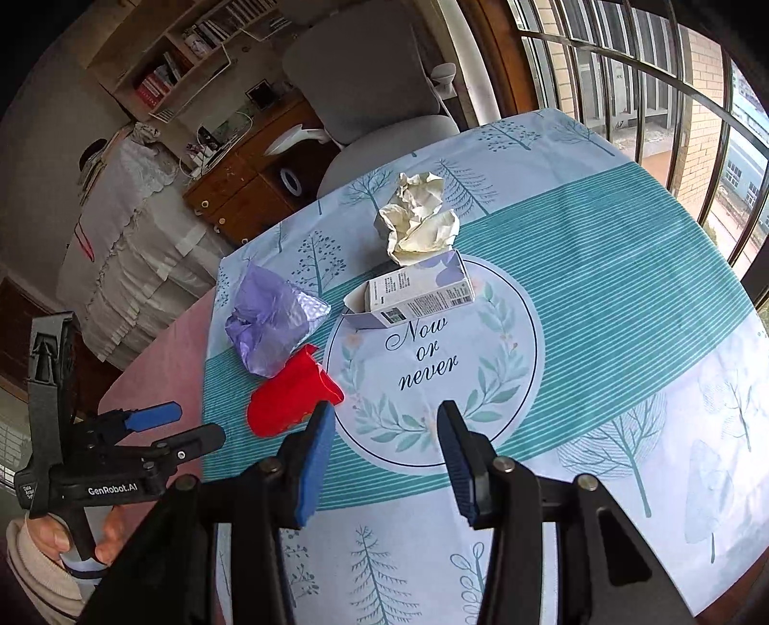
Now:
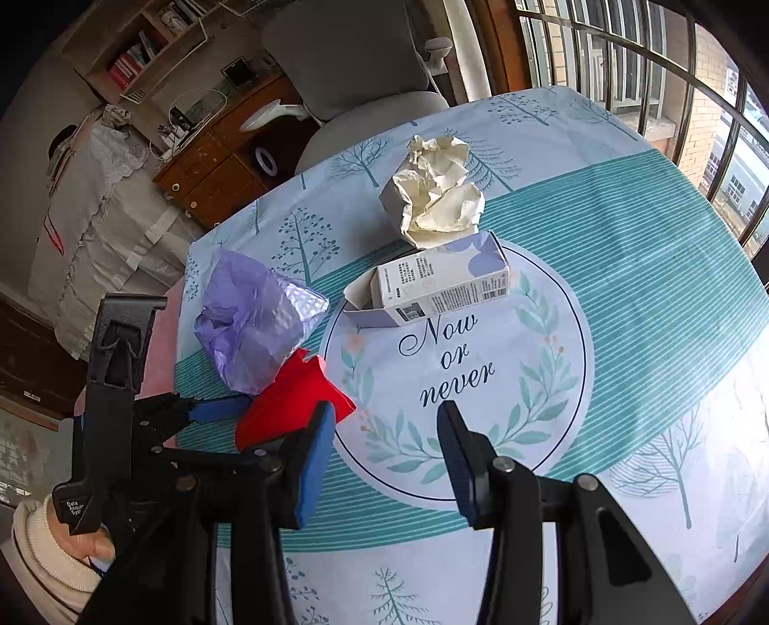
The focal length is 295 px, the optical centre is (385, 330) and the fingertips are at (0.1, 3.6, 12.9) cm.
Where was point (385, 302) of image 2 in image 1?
[372, 307]
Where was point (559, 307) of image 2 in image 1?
[516, 310]
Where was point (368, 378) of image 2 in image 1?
[361, 368]
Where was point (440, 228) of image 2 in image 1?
[420, 249]
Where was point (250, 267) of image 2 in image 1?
[271, 278]
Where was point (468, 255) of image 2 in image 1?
[437, 270]
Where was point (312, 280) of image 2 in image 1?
[323, 291]
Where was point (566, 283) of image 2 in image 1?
[524, 290]
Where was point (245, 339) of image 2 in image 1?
[264, 334]
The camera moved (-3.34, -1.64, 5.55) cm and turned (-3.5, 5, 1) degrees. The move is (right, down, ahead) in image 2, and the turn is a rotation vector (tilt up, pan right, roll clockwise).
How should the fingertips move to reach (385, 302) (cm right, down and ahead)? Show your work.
Same point in image 1: (372, 307)
Lens distortion: small
Corrected for the turn = (372, 307) rotated by (3.5, -5, -1) degrees = (345, 289)
Shift in x = 345 - 385 = -40 px
Pixels from centre = 345 - 385 = -40 px
Depth = (focal length * move right - pixels from centre * move ahead) / shift = (295 * (-3.34) - (-40) * 5.55) / (-40) = (-985.3 - (-222)) / (-40) = -763.3 / (-40) = 19.1 cm
Right of the camera = (x - centre x) * depth / focal length = (385 - 385) * 19.1 / 295 = 0.0 cm
Down from the camera = (y - centre y) * depth / focal length = (302 - 330) * 19.1 / 295 = -1.8 cm
Offset = (right, down, depth) - fingertips = (0.0, -1.8, 19.1) - (0.1, 3.6, 12.9) = (-0.1, -5.4, 6.2) cm
Between the fingers? no
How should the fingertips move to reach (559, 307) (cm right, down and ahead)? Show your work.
Same point in image 1: (516, 310)
Lens distortion: too large to triangulate
Depth ~ 18.3 cm
Right of the camera ~ 12.4 cm
Down from the camera ~ -1.6 cm
Offset = (right, down, depth) - fingertips = (12.4, -1.6, 18.3) - (0.1, 3.6, 12.9) = (12.3, -5.2, 5.4) cm
Between the fingers? no
